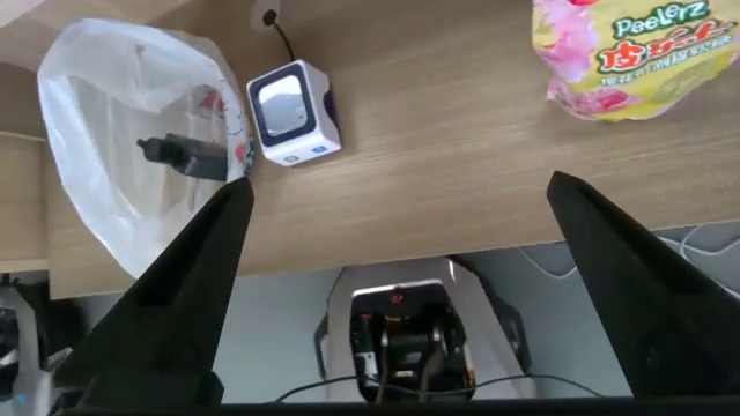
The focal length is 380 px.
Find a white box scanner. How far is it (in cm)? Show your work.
Pixel: (291, 99)
Opposite edges: (283, 67), (306, 160)
Apparent size = √((306 - 283)² + (160 - 67)²) = 96 px
True size ≈ 12.2 cm
Depth = focal length × true size / apparent size = 380 × 12.2 / 96 = 48.3 cm
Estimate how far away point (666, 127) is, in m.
0.384
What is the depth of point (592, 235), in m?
0.100
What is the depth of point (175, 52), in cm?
51.1
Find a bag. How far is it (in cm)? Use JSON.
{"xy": [137, 81], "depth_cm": 54.6}
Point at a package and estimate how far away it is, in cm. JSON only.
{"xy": [630, 51], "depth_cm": 27.9}
